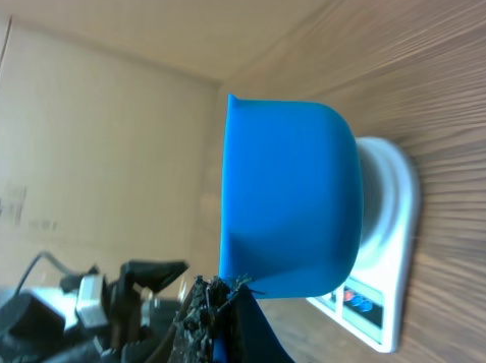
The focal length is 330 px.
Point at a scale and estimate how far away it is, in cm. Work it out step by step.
Location: (365, 303)
Edges: (351, 332), (381, 138)
Apparent span = sqrt((381 - 351)^2 + (332 - 138)^2) = 196 px
True span: about 21.8 cm
Distance = focal length * true span / apparent span = 330 * 21.8 / 196 = 36.7 cm
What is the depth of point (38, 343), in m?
0.38
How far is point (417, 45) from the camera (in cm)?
36.6
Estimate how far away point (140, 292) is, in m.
0.45
